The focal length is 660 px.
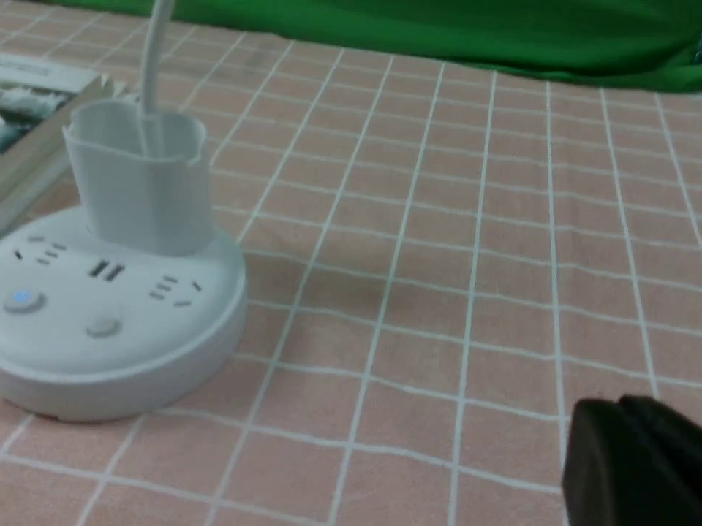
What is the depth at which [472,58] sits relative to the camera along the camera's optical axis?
617 millimetres

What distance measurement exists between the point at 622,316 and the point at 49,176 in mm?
367

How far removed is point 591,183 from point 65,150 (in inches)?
14.41

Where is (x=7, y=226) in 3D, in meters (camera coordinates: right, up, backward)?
(-0.201, 0.021, -0.398)

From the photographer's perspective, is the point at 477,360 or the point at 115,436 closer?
the point at 115,436

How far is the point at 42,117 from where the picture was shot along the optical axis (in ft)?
1.407

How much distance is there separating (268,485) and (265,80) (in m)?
0.382

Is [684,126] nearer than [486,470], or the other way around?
[486,470]

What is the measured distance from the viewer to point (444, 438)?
0.303m

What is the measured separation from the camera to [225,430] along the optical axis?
302mm

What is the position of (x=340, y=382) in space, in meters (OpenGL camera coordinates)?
(-0.005, -0.059, -0.326)

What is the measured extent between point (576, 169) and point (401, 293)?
0.651 ft

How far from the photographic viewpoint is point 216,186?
0.448 meters

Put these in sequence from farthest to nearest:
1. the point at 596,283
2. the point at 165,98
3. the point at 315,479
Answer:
1. the point at 165,98
2. the point at 596,283
3. the point at 315,479

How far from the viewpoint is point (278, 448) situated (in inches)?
11.66

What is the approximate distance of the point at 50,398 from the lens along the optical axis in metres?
0.291

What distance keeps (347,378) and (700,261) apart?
0.246 meters

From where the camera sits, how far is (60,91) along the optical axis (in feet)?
1.487

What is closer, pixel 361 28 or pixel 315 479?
pixel 315 479

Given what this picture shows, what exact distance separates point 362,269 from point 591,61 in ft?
1.159

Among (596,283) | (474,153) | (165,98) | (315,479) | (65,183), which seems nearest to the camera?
(315,479)

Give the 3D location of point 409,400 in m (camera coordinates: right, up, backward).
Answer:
(0.028, -0.067, -0.319)

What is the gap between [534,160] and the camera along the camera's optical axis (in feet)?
1.625
